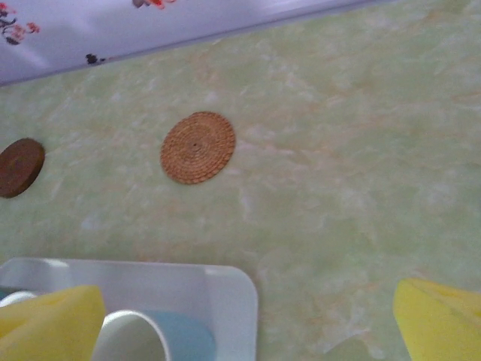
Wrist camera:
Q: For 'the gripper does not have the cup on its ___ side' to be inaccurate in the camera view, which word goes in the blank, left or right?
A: left
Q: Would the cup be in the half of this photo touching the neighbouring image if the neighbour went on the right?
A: no
